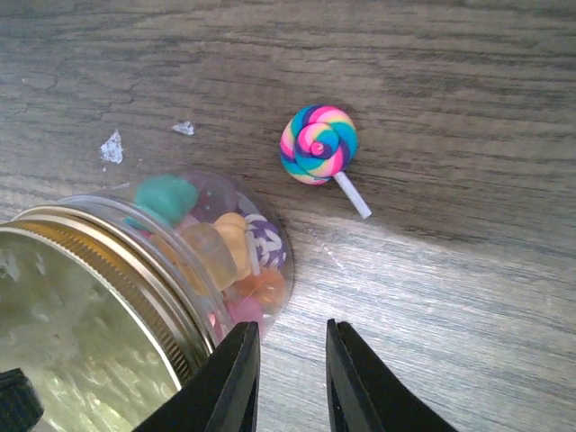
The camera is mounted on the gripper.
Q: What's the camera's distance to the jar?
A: 76 mm
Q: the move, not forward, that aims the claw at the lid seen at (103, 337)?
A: left: 43 mm, up: 13 mm
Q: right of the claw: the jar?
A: nope
